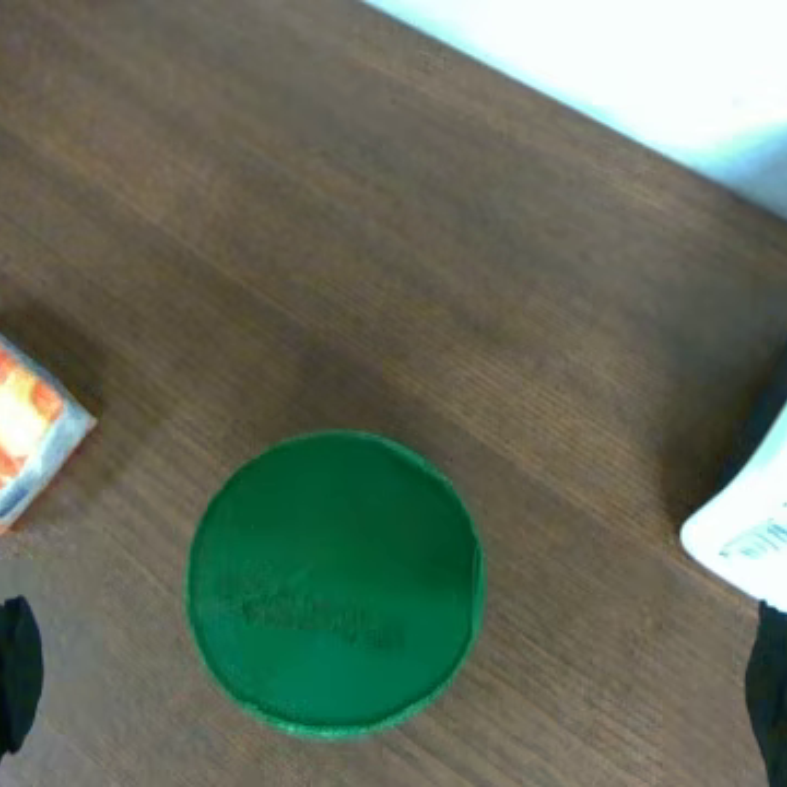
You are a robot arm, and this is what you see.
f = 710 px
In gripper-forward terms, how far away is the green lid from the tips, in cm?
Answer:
5.4
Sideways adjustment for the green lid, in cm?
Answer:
0.9 left
